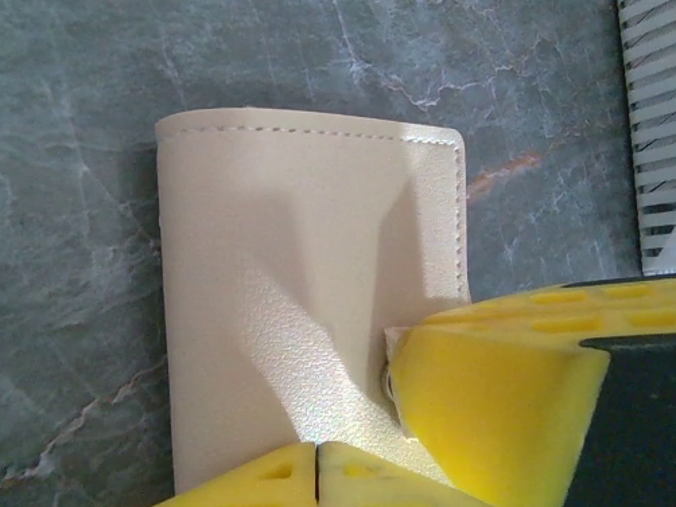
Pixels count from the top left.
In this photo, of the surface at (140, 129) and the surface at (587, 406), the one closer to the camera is the surface at (587, 406).
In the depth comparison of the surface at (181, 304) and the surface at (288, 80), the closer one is the surface at (181, 304).
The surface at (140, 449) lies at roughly 0.088 meters from the camera.
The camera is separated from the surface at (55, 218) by 0.083 meters.
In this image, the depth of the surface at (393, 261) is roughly 0.106 meters.
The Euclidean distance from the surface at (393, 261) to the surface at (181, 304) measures 0.043 meters.
